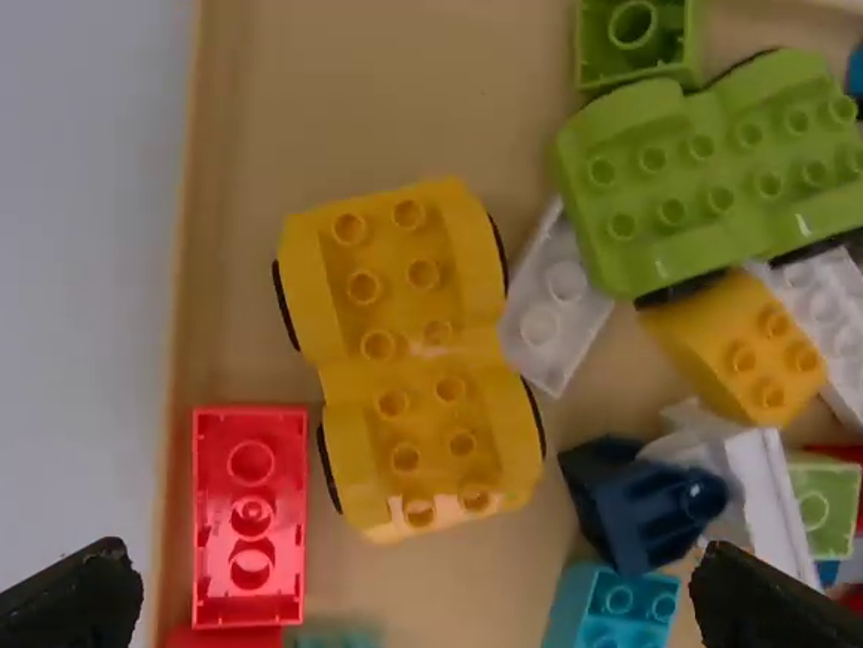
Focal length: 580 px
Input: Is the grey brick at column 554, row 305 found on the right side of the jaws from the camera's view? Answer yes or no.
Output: Yes.
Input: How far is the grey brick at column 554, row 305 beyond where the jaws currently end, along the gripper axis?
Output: 10 centimetres.
